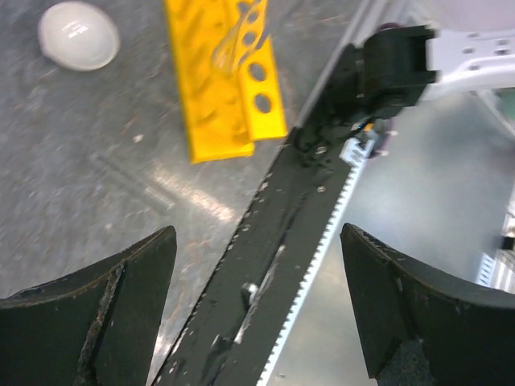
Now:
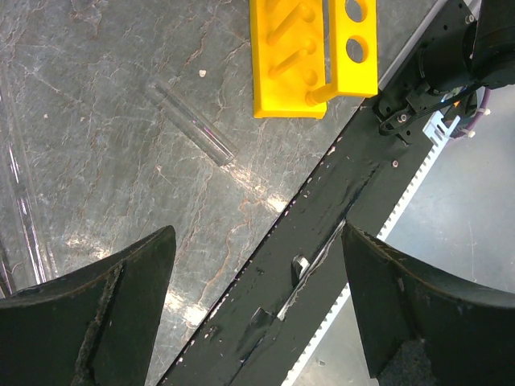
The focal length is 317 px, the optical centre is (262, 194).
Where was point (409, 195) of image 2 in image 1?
[340, 213]
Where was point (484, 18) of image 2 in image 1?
[366, 67]
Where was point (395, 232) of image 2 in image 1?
[332, 248]
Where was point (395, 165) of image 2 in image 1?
[321, 190]
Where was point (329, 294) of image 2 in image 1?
[279, 313]
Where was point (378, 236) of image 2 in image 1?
[317, 253]
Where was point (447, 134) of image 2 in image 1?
[365, 156]
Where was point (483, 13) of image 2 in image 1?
[365, 63]
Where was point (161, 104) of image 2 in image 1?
[103, 170]
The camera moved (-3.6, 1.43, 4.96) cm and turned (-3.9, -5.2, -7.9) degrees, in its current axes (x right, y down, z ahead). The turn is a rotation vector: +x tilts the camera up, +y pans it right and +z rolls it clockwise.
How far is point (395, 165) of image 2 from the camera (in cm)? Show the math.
Match in image 1: (321, 190)
Lens distortion: small
With the camera's turn undone = (321, 190) rotated by (3.9, 5.2, 7.9) degrees = (353, 178)
Parallax in x = 353 - 395 = -42 px
Pixels from centre = 353 - 262 = 91 px
Depth = (focal length · move right - pixels from centre · move ahead) / parallax = (317 · (-3.6) - 91 · 4.96) / (-42) = (-1141.2 - 451.36) / (-42) = -1592.56 / (-42) = 37.9 cm
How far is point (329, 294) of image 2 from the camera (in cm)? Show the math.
Match in image 1: (279, 313)
Lens distortion: small
With the camera's turn undone = (279, 313) rotated by (3.9, 5.2, 7.9) degrees = (292, 293)
Parallax in x = 292 - 329 = -37 px
Pixels from centre = 292 - 262 = 30 px
Depth = (focal length · move right - pixels from centre · move ahead) / parallax = (317 · (-3.6) - 30 · 4.96) / (-37) = (-1141.2 - 148.8) / (-37) = -1290 / (-37) = 34.9 cm
